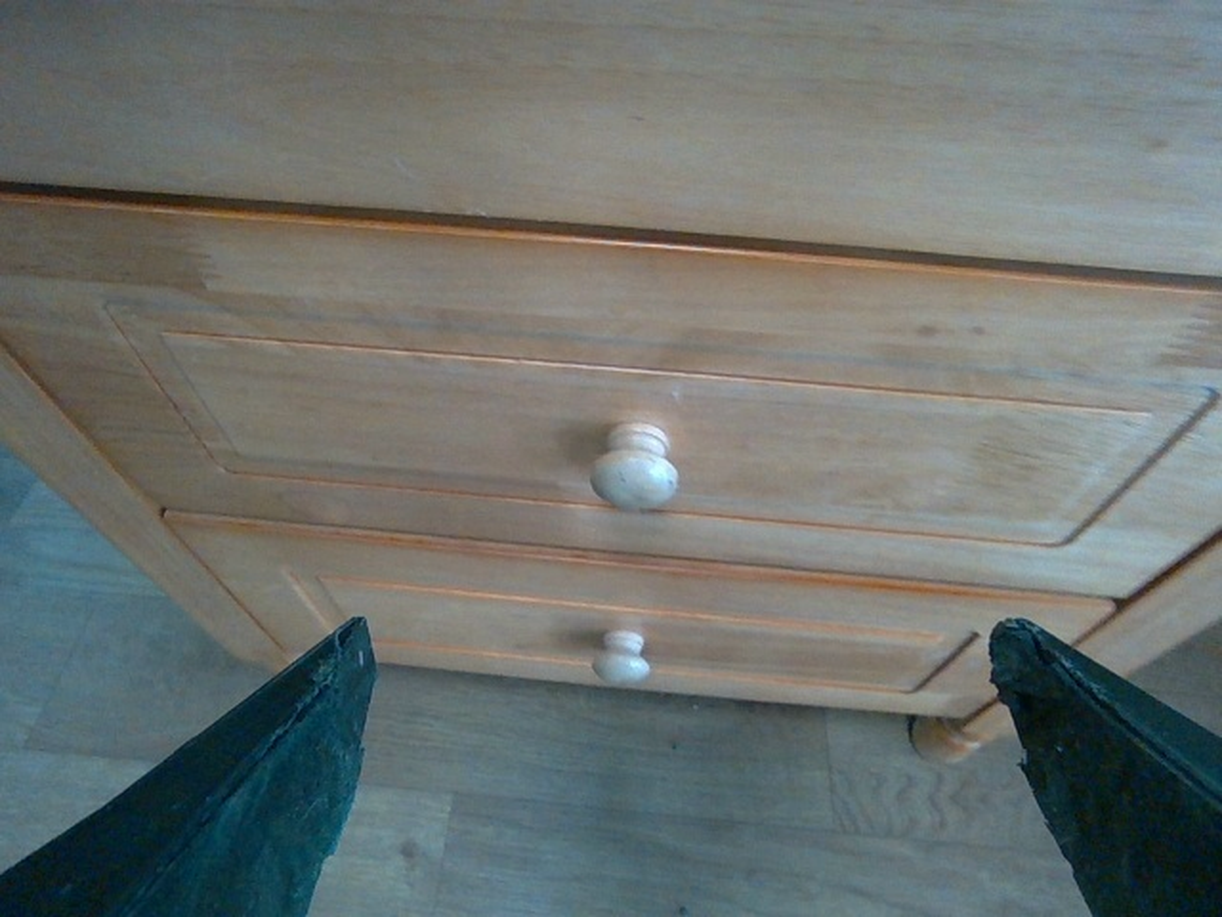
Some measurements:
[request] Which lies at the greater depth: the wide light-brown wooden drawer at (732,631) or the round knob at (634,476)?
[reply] the wide light-brown wooden drawer
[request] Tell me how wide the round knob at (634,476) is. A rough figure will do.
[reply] 1 inch
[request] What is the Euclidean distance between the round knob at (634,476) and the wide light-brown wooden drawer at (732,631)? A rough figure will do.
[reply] 6 inches
